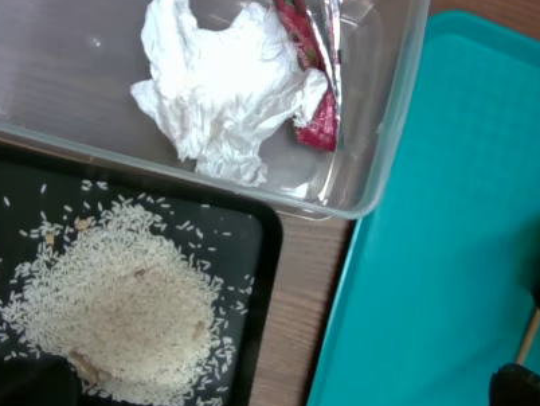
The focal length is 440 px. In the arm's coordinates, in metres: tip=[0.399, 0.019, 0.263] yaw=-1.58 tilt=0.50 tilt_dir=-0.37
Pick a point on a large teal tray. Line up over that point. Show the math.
Large teal tray: pixel (517, 105)
Spot straight below the gripper: (221, 270)
Error right in the picture ≈ 0.271 m
Error up in the picture ≈ 0.151 m
Picture right, in the arm's axes = (cos(yaw), sin(yaw)) = (cos(-1.58), sin(-1.58)) = (-0.009, -1.000)
Picture up, in the arm's axes = (-sin(yaw), cos(yaw)) = (1.000, -0.009)
Move = error right × picture right + error up × picture up = 0.271 × (-0.009, -1.000) + 0.151 × (1.000, -0.009) = (0.149, -0.272) m
Target = tip + move = (0.399, 0.019) + (0.149, -0.272) = (0.548, -0.253) m
Length of the move = √(0.149² + (-0.272)²) = 0.310 m
Lined up before moving (within 0.02 m)? 0.310 ≥ 0.02, so no
